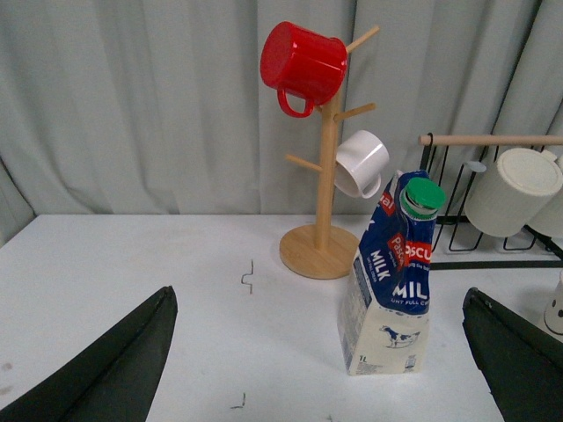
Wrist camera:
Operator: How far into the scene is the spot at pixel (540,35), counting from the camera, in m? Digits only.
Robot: 0.455
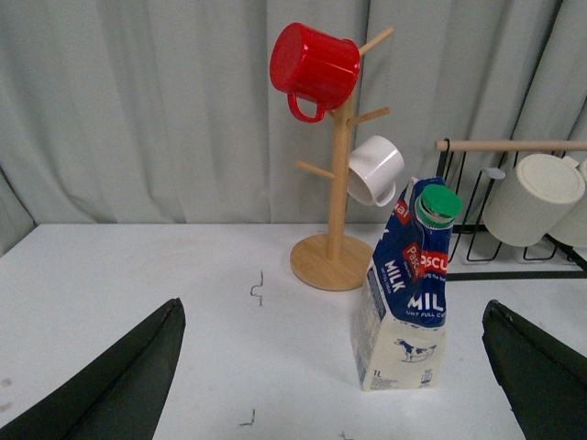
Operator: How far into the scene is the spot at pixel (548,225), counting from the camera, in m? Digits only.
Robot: 0.444
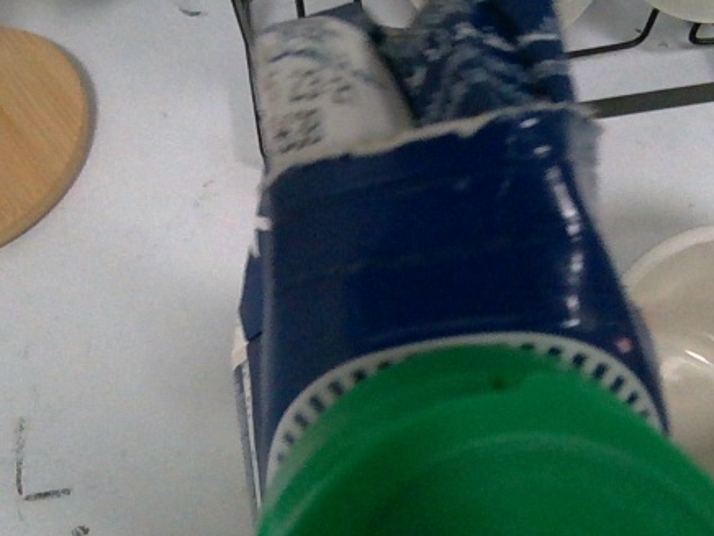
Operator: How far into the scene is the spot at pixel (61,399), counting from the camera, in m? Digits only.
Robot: 0.254
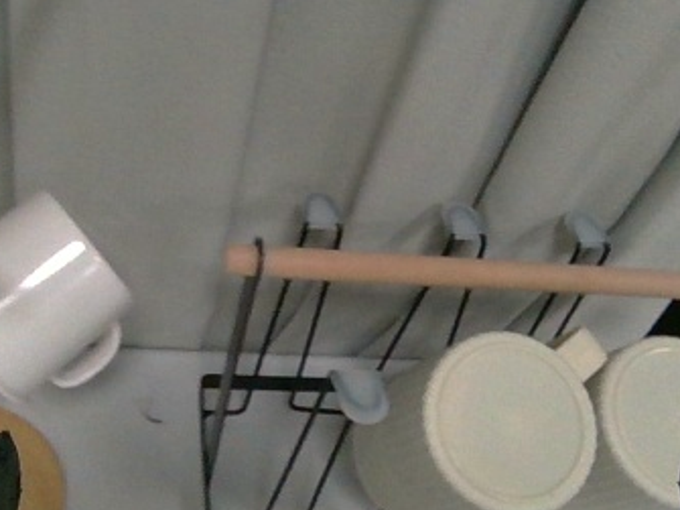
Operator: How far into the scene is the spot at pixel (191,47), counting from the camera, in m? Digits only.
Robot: 0.323
